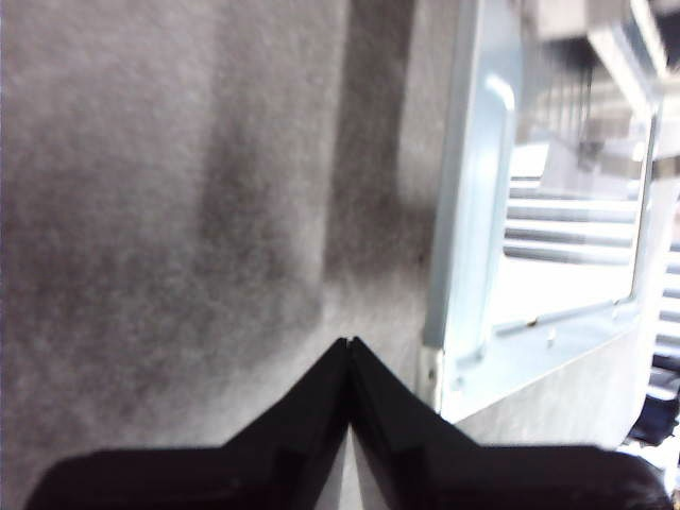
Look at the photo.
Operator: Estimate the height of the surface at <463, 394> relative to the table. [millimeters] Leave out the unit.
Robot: 40
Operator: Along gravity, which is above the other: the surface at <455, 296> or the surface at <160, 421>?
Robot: surface at <455, 296>
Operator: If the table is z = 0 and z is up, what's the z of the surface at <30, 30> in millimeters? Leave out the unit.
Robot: 0
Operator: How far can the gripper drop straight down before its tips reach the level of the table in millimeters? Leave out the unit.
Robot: 27
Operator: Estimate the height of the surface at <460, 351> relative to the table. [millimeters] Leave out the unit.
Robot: 37
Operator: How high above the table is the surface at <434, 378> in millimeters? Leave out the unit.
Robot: 37
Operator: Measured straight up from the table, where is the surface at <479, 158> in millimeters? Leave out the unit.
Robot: 30
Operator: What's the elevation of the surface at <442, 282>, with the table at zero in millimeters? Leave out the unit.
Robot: 33
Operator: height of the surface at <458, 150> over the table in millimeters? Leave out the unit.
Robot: 29
